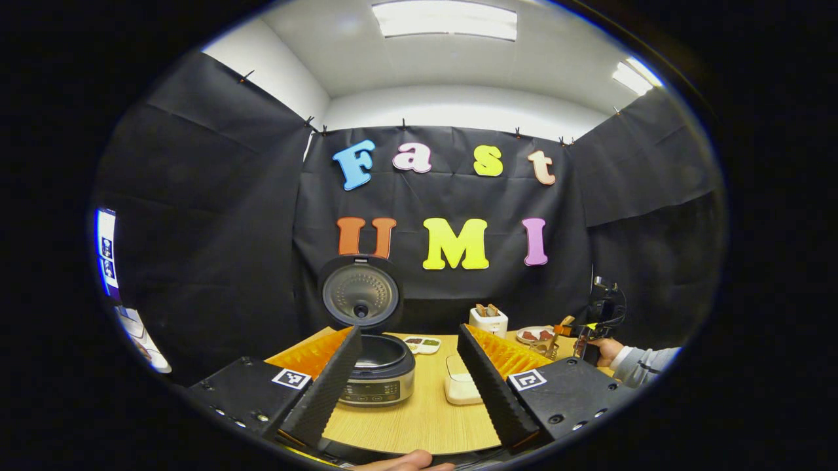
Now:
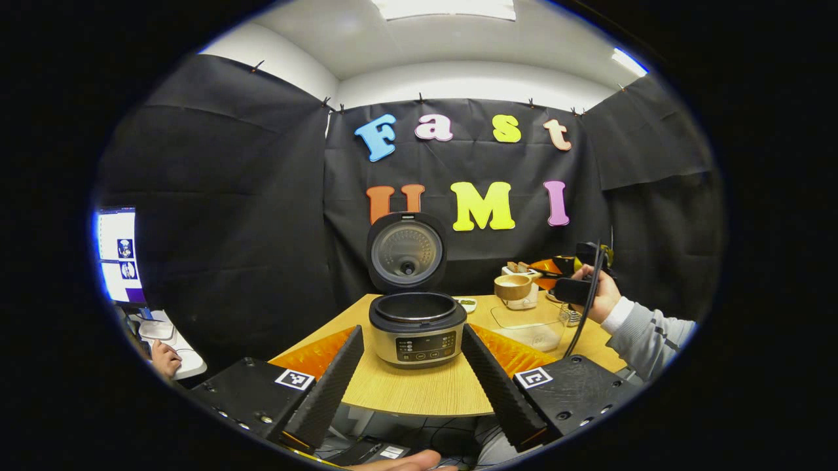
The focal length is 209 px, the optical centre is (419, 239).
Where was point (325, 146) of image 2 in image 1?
[301, 169]
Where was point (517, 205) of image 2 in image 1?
[492, 244]
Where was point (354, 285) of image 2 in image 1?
[318, 315]
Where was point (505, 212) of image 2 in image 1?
[479, 251]
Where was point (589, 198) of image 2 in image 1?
[571, 236]
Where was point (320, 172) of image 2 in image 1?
[294, 196]
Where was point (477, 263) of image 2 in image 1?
[447, 303]
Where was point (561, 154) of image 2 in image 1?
[544, 188]
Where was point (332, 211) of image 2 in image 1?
[301, 238]
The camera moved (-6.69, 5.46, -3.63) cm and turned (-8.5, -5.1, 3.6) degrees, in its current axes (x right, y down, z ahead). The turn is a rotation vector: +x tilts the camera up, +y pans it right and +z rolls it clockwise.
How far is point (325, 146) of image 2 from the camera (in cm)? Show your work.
Same point in image 1: (301, 169)
Lens distortion: too large to triangulate
Depth ~ 107.6 cm
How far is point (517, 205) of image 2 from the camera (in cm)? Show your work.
Same point in image 1: (492, 244)
Lens distortion: too large to triangulate
Depth ~ 107.3 cm
